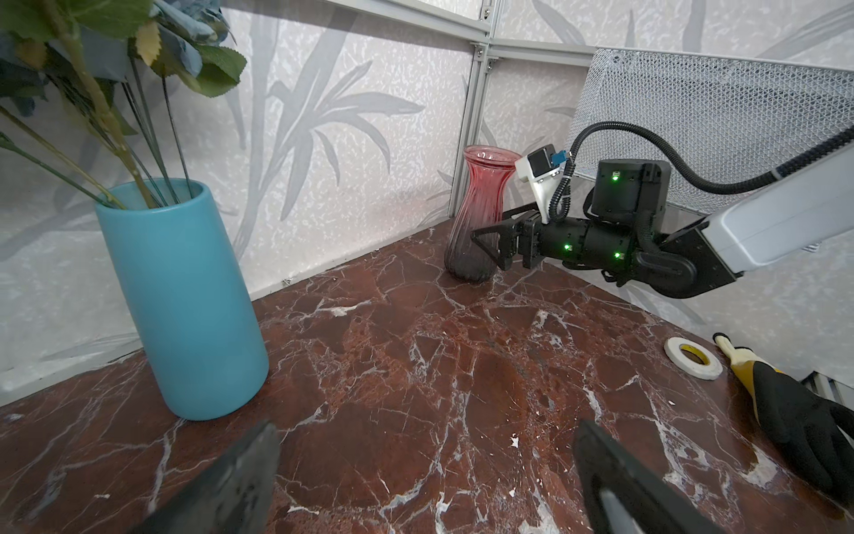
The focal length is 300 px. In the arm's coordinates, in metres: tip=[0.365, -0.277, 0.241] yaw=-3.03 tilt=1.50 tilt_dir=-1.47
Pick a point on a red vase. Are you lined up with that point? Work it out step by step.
Red vase: pixel (490, 162)
Spot straight below the gripper: below the picture
Error right in the picture: about 0.109 m
Error up in the picture: about 0.413 m
Picture right, in the arm's axes = (cos(yaw), sin(yaw)) = (cos(-3.03), sin(-3.03)) = (-0.994, -0.111)
Picture up, in the arm's axes = (-sin(yaw), cos(yaw)) = (0.111, -0.994)
Move = error right * picture right + error up * picture up = 0.109 * (-0.994, -0.111) + 0.413 * (0.111, -0.994) = (-0.063, -0.423) m
Goal = tip + move = (0.365, -0.277) + (-0.063, -0.423) = (0.302, -0.700) m
Length of the move = sqrt((-0.063)^2 + (-0.423)^2) = 0.428 m
Lined up (within 0.02 m)? 0.428 >= 0.02, so no
